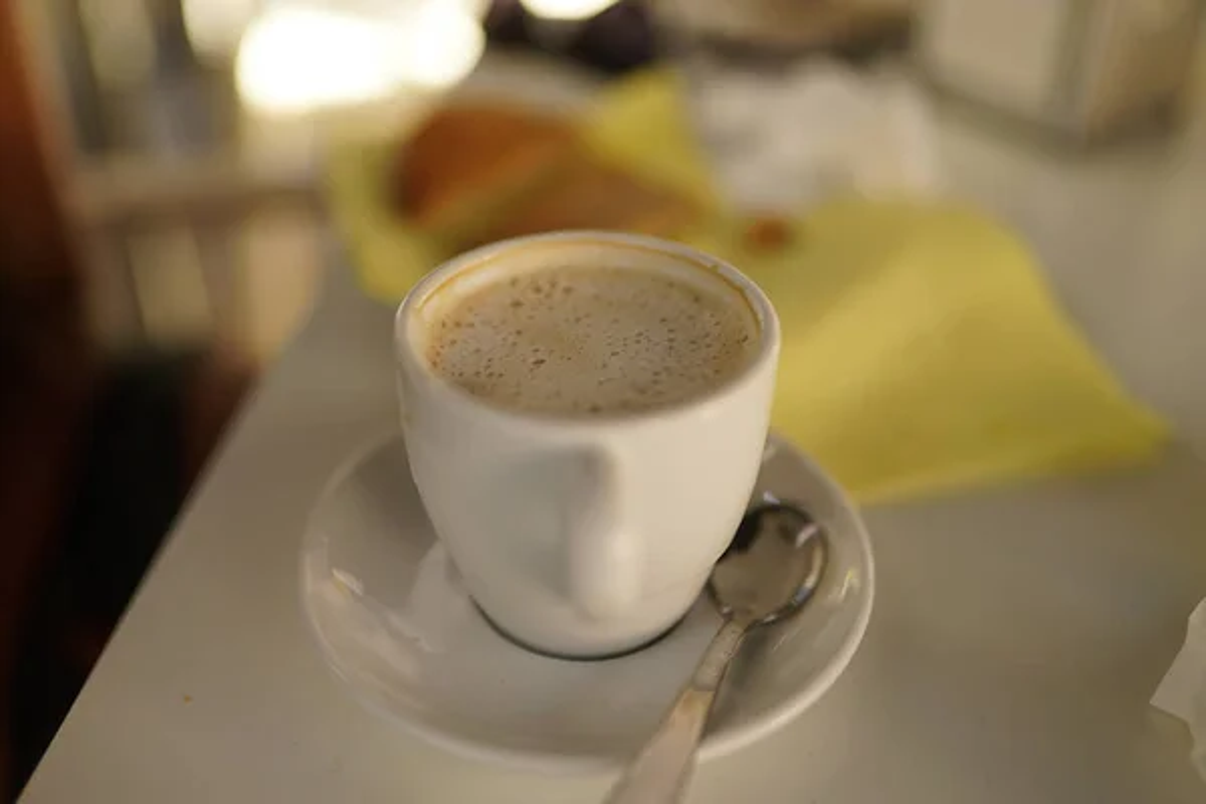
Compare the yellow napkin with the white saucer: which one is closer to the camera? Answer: The white saucer
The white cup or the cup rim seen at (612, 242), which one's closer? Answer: The white cup
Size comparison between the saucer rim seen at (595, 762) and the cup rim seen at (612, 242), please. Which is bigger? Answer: The saucer rim
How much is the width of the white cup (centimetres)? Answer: 7.0 cm
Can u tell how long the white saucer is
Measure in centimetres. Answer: 11.6 cm
